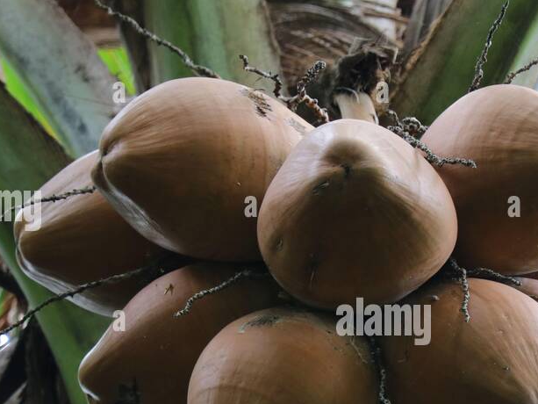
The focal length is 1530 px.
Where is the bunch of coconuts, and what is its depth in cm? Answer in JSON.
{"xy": [371, 247], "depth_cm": 130.9}
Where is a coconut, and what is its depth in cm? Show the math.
Location: (196, 164)
Endpoints: (111, 201), (298, 119)
Span in pixels = √((298 - 111)² + (201 - 119)²) = 204 px
Actual span ≈ 18.4 cm
Distance from the camera = focal length × actual span / span in pixels = 1530 × 18.4 / 204 = 138.0 cm
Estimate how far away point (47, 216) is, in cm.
148.5
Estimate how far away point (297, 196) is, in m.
1.297
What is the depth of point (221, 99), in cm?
140.5
